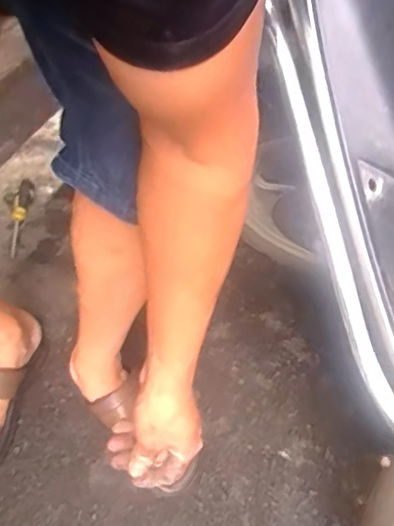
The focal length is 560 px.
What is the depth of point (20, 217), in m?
1.09
